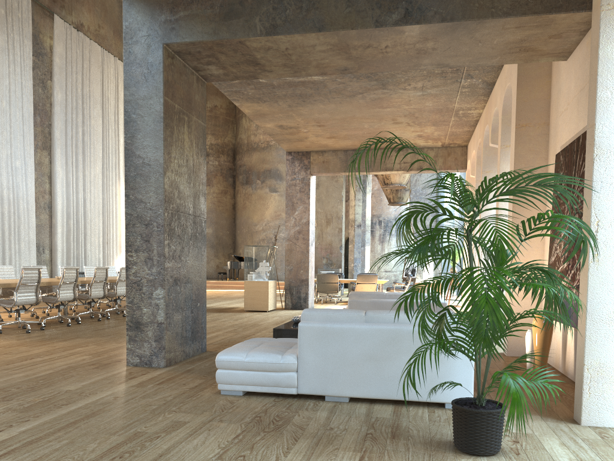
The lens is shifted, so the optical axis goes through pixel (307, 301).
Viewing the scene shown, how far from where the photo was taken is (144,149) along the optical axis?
536 cm

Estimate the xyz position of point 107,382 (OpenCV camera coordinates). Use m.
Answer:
(-1.81, 0.73, 4.77)

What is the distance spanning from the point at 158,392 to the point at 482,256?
6.82m

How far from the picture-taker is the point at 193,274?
6.13 meters

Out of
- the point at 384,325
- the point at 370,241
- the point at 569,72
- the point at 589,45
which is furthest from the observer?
the point at 370,241

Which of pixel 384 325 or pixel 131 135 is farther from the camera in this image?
pixel 131 135

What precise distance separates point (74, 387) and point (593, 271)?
417 cm

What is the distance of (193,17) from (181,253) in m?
2.35

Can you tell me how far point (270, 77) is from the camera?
20.1ft

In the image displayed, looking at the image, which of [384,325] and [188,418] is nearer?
[188,418]

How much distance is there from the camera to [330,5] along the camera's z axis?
4.91m

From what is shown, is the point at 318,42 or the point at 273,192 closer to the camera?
the point at 318,42

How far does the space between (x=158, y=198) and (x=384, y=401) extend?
305cm

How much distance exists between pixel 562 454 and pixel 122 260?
19338mm

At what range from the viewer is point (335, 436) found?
3323mm

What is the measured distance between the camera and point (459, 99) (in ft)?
28.6

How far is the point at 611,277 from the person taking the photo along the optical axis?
351cm

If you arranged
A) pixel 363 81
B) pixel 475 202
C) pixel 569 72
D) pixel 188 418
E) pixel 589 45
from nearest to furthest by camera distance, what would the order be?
pixel 475 202 < pixel 188 418 < pixel 589 45 < pixel 569 72 < pixel 363 81

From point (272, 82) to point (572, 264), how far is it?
526cm

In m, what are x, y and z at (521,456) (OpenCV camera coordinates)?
(1.22, 0.88, 3.00)

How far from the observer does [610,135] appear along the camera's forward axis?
11.4 ft

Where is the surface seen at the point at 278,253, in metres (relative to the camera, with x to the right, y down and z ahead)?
(-1.45, -2.46, 26.86)

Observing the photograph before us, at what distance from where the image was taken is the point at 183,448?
3.06 m
